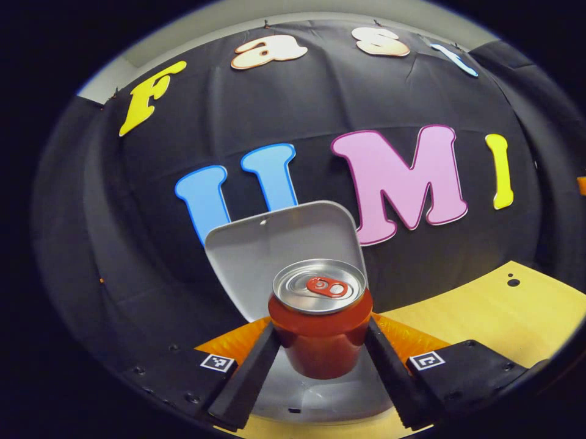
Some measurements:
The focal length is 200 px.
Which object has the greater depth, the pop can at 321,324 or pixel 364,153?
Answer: pixel 364,153
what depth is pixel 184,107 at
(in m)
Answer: 0.413
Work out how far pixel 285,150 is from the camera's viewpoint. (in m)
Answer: 0.426
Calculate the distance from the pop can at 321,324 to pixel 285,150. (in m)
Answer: 0.418
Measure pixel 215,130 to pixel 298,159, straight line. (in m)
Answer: 0.235
